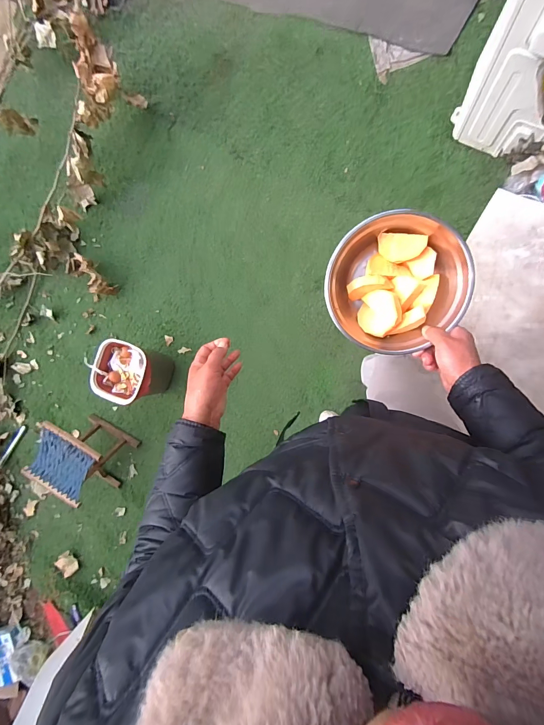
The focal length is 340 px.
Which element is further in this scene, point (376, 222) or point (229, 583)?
point (376, 222)

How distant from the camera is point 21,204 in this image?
1754 millimetres

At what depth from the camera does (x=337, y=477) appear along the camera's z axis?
0.266m

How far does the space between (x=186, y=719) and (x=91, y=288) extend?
1666 mm

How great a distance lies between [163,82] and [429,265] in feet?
5.692

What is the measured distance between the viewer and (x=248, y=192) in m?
1.511

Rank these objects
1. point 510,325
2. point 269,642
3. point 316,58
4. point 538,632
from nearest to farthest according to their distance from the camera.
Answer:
1. point 538,632
2. point 269,642
3. point 510,325
4. point 316,58

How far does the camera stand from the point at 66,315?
65.72 inches

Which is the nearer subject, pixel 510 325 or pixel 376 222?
pixel 376 222

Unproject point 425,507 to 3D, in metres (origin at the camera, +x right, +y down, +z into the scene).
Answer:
(0.101, 0.096, 0.222)

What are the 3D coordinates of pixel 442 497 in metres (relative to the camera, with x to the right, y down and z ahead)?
(0.114, 0.091, 0.227)

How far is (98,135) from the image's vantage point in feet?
5.368

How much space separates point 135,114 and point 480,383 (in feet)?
6.371

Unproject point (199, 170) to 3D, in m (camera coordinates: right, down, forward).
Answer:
(-0.336, -0.886, 1.555)

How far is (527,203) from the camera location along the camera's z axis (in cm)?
126.2

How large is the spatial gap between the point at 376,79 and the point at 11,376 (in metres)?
2.149

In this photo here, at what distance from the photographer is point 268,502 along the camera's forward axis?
0.871 ft

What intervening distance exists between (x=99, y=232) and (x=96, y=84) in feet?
1.901

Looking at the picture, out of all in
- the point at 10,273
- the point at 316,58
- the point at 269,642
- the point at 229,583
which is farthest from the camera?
the point at 10,273

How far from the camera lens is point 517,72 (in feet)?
3.118

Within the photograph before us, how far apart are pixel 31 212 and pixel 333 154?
1.558 m

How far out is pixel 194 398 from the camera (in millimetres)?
495

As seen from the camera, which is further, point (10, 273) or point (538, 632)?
point (10, 273)
